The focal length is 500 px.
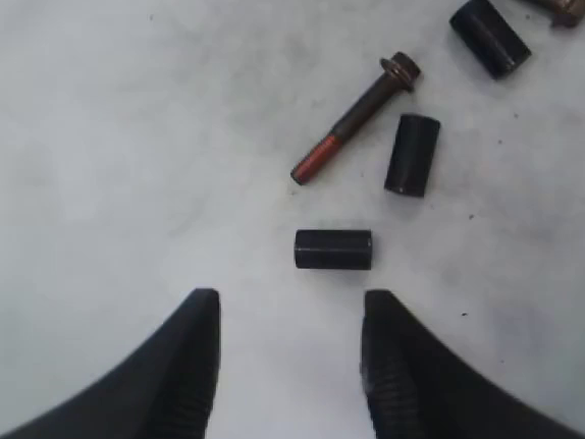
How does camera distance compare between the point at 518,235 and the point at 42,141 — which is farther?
the point at 42,141

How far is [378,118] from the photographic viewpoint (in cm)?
22.5

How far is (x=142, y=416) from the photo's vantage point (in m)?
0.069

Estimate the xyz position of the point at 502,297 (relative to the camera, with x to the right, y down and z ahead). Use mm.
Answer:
(90, 33, 217)

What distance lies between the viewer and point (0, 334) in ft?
0.842

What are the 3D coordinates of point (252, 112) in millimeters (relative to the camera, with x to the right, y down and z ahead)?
(-19, -51, 235)

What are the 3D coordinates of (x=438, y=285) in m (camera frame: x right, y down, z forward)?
(0.064, 0.029, 0.221)

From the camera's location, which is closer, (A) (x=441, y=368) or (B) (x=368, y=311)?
(A) (x=441, y=368)

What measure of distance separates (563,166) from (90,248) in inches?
8.66

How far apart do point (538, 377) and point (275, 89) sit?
17.0cm

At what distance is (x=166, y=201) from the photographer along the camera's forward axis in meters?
0.242

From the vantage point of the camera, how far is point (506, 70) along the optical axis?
204 mm

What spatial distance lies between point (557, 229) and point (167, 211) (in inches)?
6.88

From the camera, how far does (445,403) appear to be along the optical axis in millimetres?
75

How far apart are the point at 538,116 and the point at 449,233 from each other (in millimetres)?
63

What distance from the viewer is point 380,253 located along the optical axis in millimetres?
225

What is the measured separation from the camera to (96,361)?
0.813 ft

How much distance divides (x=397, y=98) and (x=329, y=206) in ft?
0.190

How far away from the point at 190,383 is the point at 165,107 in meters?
0.178

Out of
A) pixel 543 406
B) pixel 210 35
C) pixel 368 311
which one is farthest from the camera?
pixel 210 35

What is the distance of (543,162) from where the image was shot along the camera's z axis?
21.4 cm

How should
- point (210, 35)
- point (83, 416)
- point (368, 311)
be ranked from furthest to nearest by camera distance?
point (210, 35) → point (368, 311) → point (83, 416)
